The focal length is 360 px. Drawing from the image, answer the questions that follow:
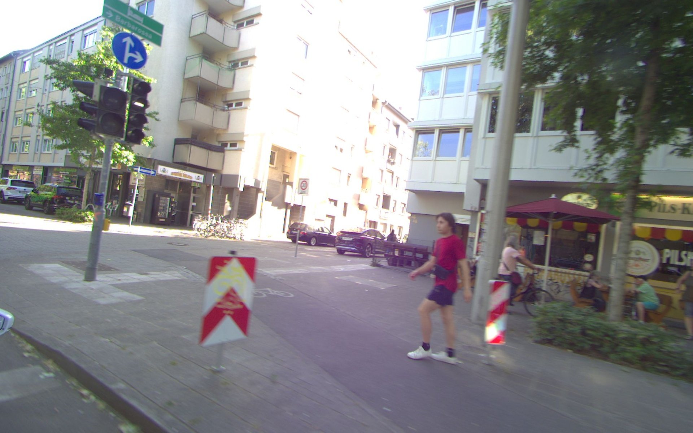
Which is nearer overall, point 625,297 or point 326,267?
point 625,297

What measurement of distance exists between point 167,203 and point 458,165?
18.0 meters

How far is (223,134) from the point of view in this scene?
79.6ft

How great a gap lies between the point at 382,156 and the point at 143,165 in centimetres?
2539

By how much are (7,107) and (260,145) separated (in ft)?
124

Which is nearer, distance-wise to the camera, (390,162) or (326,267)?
(326,267)

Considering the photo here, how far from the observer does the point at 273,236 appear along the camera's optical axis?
86.7 feet

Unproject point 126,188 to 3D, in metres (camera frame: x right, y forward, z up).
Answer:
(-15.18, 24.34, 2.51)

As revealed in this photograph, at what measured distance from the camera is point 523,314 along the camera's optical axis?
838cm

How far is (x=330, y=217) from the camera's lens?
1274 inches

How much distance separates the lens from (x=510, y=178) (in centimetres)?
656

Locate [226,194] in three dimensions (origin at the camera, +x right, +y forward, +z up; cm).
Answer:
(-828, 2420, 207)

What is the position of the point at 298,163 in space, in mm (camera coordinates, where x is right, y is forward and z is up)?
(-3856, 27617, 4670)

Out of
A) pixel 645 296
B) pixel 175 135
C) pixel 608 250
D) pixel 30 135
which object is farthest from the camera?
pixel 30 135

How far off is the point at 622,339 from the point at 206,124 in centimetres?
2367

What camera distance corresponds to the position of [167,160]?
2315cm

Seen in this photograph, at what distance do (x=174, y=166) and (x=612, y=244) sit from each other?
71.8 ft

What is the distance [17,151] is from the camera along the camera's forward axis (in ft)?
121

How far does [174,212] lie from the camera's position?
23750 mm

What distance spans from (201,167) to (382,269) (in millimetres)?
15394

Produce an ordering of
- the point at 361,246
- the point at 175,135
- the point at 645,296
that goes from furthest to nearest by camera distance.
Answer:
the point at 175,135 → the point at 361,246 → the point at 645,296

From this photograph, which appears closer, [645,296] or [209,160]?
[645,296]

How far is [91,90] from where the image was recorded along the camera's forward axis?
593 centimetres
